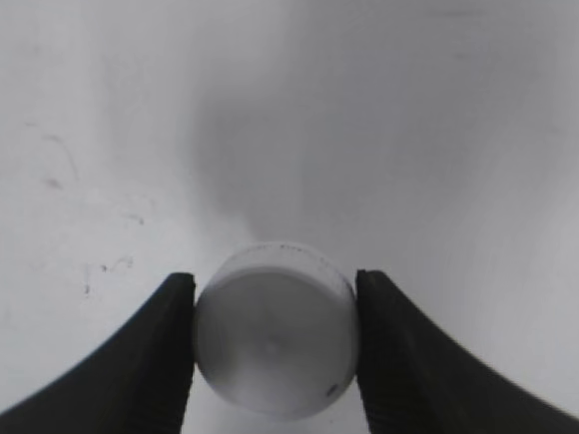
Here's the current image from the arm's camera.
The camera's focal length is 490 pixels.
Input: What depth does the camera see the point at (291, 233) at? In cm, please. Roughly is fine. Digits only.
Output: 16
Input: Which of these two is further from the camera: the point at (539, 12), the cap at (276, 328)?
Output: point at (539, 12)
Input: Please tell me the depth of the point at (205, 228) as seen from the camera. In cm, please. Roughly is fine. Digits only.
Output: 16
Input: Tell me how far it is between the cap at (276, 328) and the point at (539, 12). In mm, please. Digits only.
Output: 111
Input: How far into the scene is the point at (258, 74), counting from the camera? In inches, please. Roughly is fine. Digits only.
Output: 6
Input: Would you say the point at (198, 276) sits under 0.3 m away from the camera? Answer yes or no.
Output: Yes.
